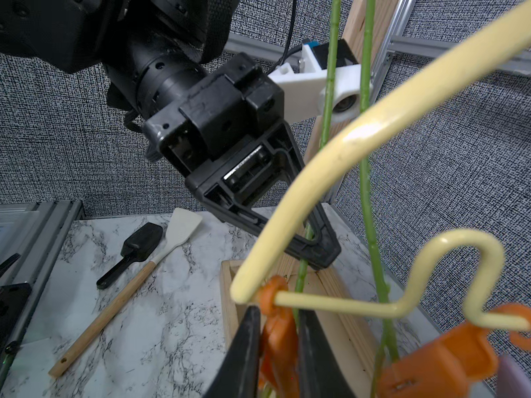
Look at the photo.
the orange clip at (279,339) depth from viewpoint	8.1 centimeters
